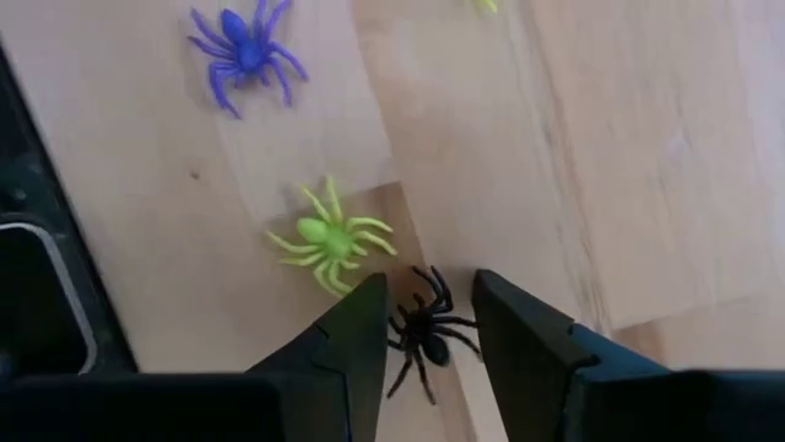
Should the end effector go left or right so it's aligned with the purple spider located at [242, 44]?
Left.

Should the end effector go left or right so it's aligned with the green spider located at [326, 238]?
Left.

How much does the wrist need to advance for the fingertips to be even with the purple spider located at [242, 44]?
15 mm.

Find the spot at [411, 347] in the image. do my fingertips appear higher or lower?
Higher.

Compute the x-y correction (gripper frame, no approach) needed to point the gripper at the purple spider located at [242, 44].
Left by 52 mm, up by 62 mm.

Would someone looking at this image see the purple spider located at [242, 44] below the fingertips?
No.

